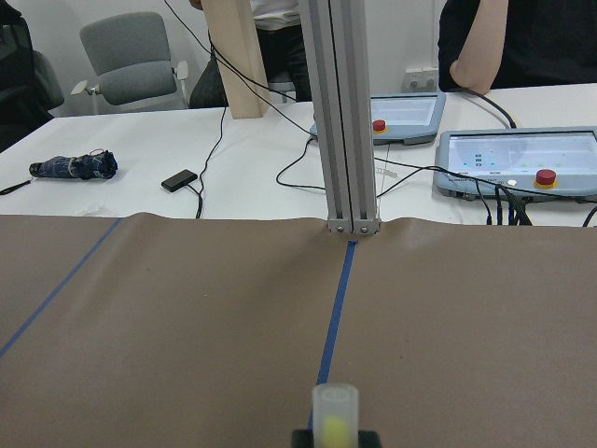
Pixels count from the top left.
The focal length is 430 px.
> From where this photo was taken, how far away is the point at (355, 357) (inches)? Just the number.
17.3
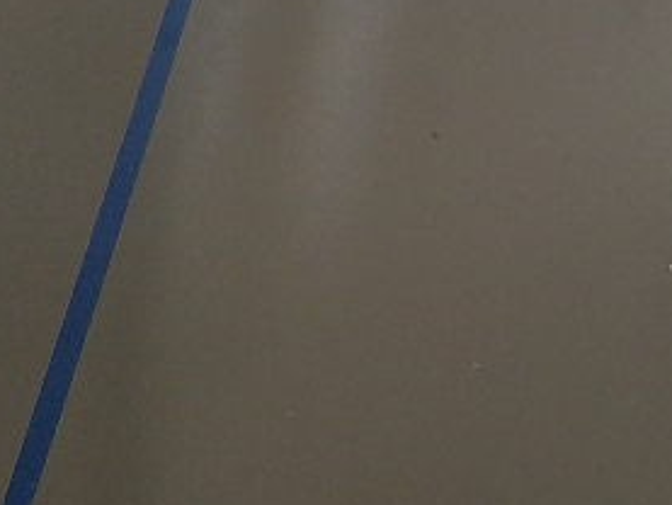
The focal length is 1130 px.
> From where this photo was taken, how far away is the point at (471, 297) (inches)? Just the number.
17.8
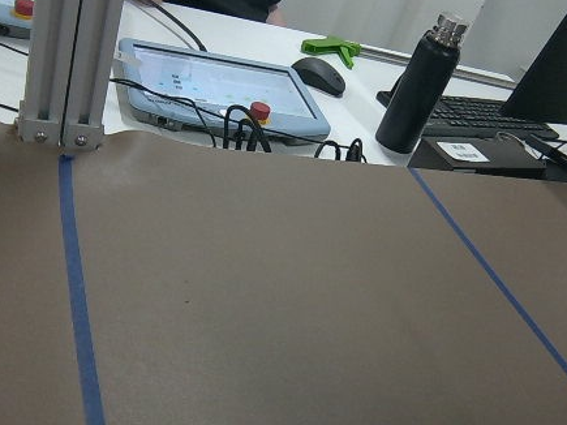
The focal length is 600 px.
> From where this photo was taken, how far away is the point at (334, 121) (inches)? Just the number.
40.5
